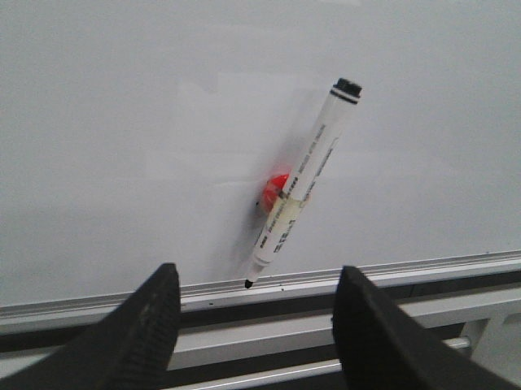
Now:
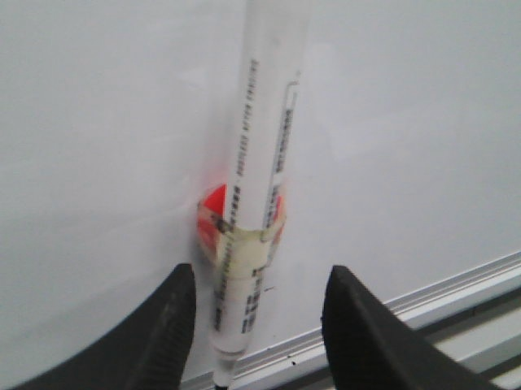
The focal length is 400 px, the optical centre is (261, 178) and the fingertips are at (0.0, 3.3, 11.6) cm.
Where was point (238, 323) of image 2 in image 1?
[274, 246]
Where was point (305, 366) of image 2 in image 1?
[288, 293]
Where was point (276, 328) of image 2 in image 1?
[279, 264]
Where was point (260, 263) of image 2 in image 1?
[294, 218]
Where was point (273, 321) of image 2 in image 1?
[280, 259]
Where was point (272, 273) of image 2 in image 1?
[295, 226]
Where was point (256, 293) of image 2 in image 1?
[287, 233]
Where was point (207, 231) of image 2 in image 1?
[270, 196]
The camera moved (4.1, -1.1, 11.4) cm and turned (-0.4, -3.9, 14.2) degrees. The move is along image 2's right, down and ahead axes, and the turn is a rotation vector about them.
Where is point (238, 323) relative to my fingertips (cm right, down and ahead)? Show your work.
Match in image 1: (274, 246)
Lens distortion: small
Corrected for the turn = (274, 246) rotated by (0.4, 3.9, -14.2) degrees = (317, 235)
Shift in y = 235 − 323 = -88 px
Pixels from centre = 235 − 178 = 57 px
Depth = (focal length × move down − pixels from centre × move ahead) ÷ shift = (400 × (-1.1) − 57 × 11.4) ÷ (-88) = (-440 − 649.8) ÷ (-88) = -1089.8 ÷ (-88) = 12.4 cm
Right of the camera = (x − centre x) × depth ÷ focal length = (238 − 261) × 12.4 ÷ 400 = -0.7 cm
Down from the camera = (y − centre y) × depth ÷ focal length = (323 − 178) × 12.4 ÷ 400 = 4.5 cm
Offset = (right, down, depth) − fingertips = (-0.7, 4.5, 12.4) − (0.0, 3.3, 11.6) = (-0.7, 1.2, 0.8) cm
Would the fingertips close on that exact spot? maybe
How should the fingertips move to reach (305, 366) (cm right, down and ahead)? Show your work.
Match in image 1: (288, 293)
Lens distortion: small
Corrected for the turn = (288, 293) rotated by (0.4, 3.9, -14.2) degrees = (343, 277)
Shift in y = 277 − 366 = -89 px
Pixels from centre = 277 − 178 = 99 px
Depth = (focal length × move down − pixels from centre × move ahead) ÷ shift = (400 × (-1.1) − 99 × 11.4) ÷ (-89) = (-440 − 1128.6) ÷ (-89) = -1568.6 ÷ (-89) = 17.6 cm
Right of the camera = (x − centre x) × depth ÷ focal length = (305 − 261) × 17.6 ÷ 400 = 1.9 cm
Down from the camera = (y − centre y) × depth ÷ focal length = (366 − 178) × 17.6 ÷ 400 = 8.3 cm
Offset = (right, down, depth) − fingertips = (1.9, 8.3, 17.6) − (0.0, 3.3, 11.6) = (1.9, 5.0, 6.0) cm
Would the fingertips close on that exact spot? no
